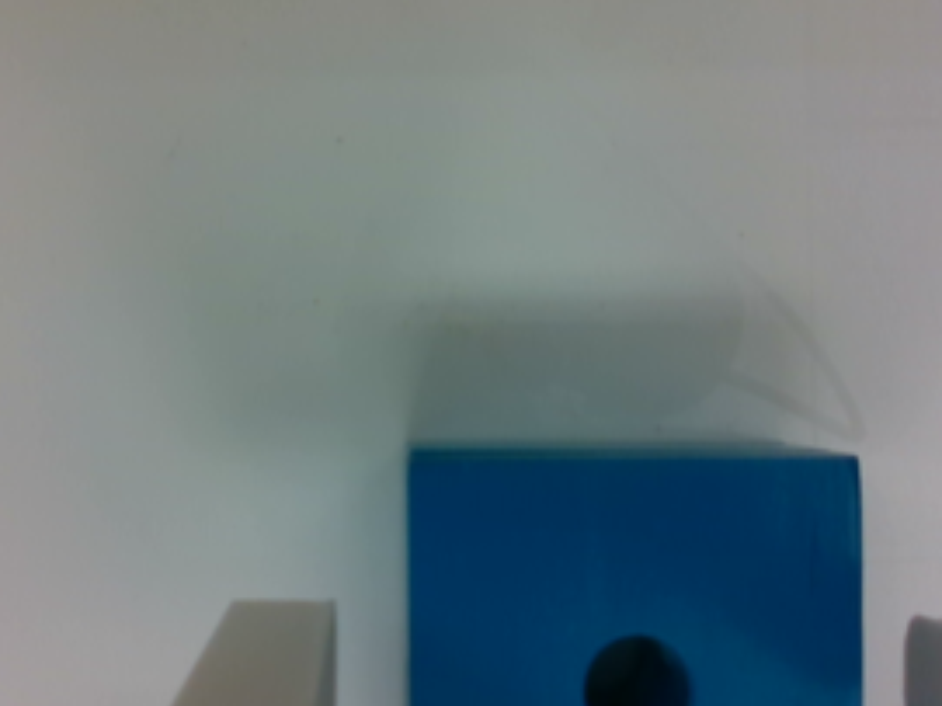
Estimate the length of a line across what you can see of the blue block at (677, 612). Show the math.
Real size ~ 6.7 cm
Endpoints: (411, 612), (860, 612)
Size in pixels = 860 - 411 = 449 px
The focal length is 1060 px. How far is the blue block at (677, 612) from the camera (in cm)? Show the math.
Distance = focal length * real size / size in pixels = 1060 * 6.7 / 449 = 15.8 cm
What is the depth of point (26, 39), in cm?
18.5
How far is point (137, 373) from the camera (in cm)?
18.6
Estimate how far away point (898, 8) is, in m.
0.19
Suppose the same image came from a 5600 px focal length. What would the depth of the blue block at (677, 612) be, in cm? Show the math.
Distance = focal length * real size / size in pixels = 5600 * 6.7 / 449 = 83.6 cm
